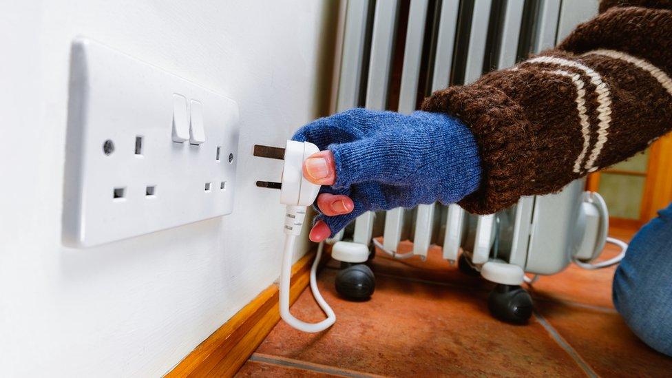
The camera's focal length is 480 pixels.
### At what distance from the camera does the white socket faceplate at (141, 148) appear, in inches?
9.5 in

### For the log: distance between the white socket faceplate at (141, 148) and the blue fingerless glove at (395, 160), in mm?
162 mm

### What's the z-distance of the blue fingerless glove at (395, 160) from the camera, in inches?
12.8 in

